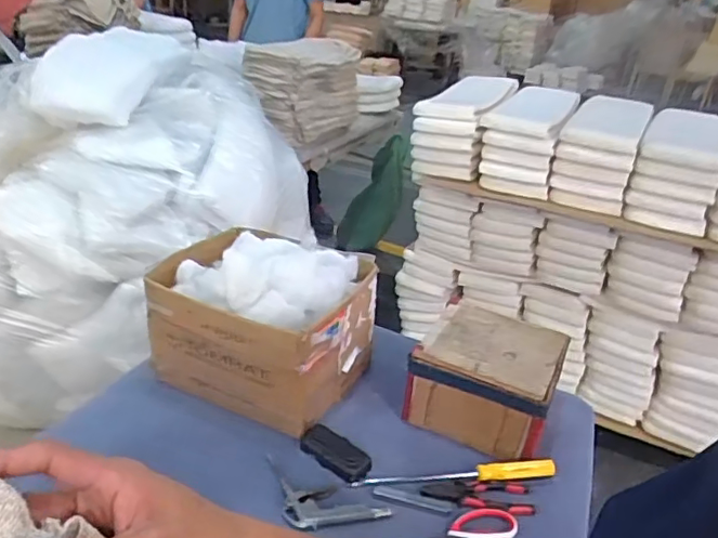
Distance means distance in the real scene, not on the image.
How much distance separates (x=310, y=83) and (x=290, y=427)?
5.306 ft

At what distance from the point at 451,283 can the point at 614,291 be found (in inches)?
20.64

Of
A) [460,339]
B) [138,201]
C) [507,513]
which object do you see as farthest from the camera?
[138,201]

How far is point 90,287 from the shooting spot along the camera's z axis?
153.5 cm

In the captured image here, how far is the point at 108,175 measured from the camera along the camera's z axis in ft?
4.985

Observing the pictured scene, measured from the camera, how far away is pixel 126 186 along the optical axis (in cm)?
152.6

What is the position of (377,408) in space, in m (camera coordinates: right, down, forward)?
(0.030, 0.230, 1.010)

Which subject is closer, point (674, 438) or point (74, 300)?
point (74, 300)

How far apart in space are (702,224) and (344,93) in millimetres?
1397

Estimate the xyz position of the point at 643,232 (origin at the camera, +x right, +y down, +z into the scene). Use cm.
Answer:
(75.7, -9.8, 162.5)

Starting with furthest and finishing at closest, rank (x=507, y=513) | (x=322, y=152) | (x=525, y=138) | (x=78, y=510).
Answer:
(x=322, y=152)
(x=525, y=138)
(x=507, y=513)
(x=78, y=510)

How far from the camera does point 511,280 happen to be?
1980 mm

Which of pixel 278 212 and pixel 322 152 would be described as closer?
pixel 278 212

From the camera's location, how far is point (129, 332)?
161.1 cm

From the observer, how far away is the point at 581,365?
6.472 feet

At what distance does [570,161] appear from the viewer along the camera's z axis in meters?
1.619

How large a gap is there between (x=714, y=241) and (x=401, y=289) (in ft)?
3.374

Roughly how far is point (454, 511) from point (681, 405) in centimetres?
133.6

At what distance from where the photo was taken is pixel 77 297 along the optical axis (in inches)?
60.75

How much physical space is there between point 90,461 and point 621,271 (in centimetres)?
168.8

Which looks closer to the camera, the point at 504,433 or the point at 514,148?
the point at 504,433

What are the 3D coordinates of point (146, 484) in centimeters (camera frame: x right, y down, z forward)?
(-11.7, 11.9, 33.9)

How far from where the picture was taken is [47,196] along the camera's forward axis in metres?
1.540
